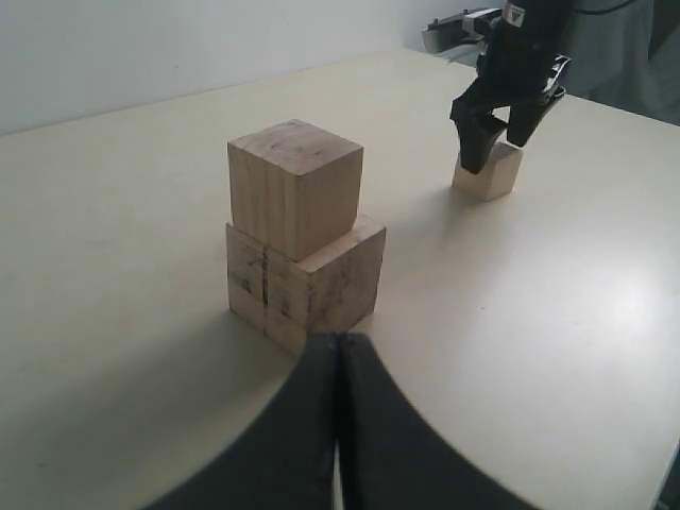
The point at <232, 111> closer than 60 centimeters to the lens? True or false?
False
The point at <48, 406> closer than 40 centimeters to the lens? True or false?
True
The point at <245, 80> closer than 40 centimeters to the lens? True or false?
False
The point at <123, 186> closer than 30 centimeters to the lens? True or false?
False
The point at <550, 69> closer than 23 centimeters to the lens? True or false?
False
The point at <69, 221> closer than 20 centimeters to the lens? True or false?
False
